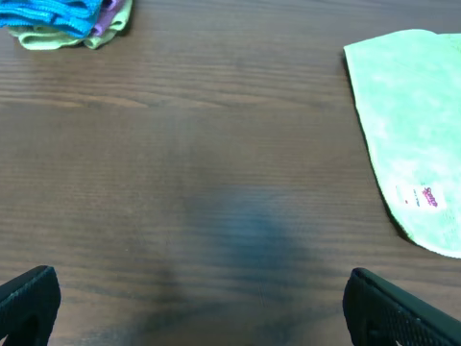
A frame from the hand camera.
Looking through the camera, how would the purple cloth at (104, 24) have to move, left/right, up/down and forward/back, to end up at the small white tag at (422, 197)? 283mm to the right; 185mm down; 101mm back.
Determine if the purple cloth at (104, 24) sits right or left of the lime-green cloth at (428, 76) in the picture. Left.
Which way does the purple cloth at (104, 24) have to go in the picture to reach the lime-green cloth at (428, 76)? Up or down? Down.
